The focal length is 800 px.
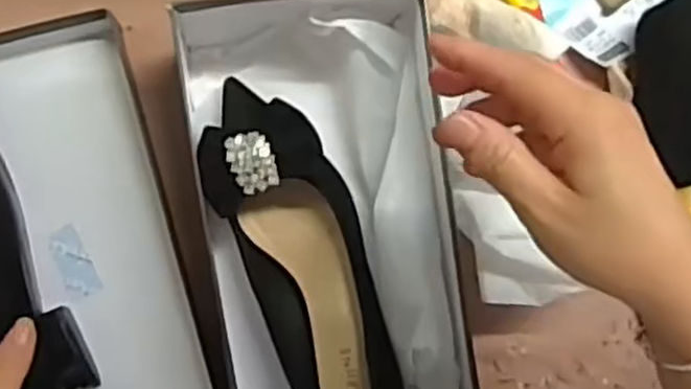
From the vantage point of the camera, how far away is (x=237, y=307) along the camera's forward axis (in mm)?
554

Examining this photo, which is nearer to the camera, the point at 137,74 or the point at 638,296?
the point at 638,296

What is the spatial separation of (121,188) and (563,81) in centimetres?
34.1

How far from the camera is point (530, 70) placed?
13.25 inches

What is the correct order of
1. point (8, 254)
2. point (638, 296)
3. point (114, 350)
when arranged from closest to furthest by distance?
point (638, 296) < point (8, 254) < point (114, 350)

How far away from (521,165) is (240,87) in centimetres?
26.0

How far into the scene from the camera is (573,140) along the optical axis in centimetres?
32.5

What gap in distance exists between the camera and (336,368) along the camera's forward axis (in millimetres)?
511

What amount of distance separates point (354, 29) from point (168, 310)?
0.758ft

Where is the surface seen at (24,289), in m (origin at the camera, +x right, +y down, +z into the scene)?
(-0.201, 0.059, 0.494)

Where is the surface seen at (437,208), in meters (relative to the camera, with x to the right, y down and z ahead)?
(0.058, 0.010, 0.517)

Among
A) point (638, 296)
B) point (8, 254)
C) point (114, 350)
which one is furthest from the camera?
point (114, 350)

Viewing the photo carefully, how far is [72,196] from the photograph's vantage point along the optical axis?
0.555 metres

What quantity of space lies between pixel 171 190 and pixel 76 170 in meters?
0.067

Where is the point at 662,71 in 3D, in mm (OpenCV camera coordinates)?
(208, -80, 547)

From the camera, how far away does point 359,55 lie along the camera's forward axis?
1.736ft

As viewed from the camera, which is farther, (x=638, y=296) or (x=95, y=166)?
(x=95, y=166)

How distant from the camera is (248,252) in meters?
0.520

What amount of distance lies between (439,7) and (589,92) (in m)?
0.239

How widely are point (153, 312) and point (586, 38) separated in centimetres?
36.1

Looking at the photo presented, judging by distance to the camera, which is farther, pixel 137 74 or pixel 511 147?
pixel 137 74

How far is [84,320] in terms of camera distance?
544 millimetres

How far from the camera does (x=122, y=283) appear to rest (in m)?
0.556
